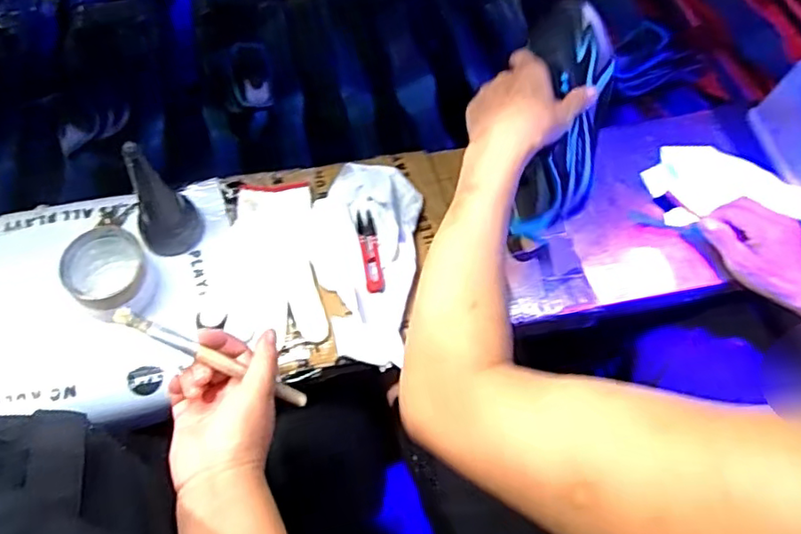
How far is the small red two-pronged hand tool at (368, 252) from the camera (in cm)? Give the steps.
Opposite edges: (362, 213), (376, 293)
Physical span across the view ≈ 9.2 cm
Apparent span = √((376 - 362)² + (293 - 213)²) = 81 px
Focal length ≈ 590 px
Depth = focal length · physical span / apparent span = 590 · 9.2 / 81 = 67.0 cm
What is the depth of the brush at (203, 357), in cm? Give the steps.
Opposite edges: (114, 312), (306, 403)
Physical span across the view ≈ 16.5 cm
Apparent span = √((306 - 114)² + (403 - 312)²) = 212 px
Depth = focal length · physical span / apparent span = 590 · 16.5 / 212 = 45.9 cm
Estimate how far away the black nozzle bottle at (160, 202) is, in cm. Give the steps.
Opposite edges: (121, 151), (202, 237)
Physical span across the view ≈ 12.1 cm
Apparent span = √((202 - 121)² + (237 - 151)²) = 118 px
Depth = focal length · physical span / apparent span = 590 · 12.1 / 118 = 60.5 cm
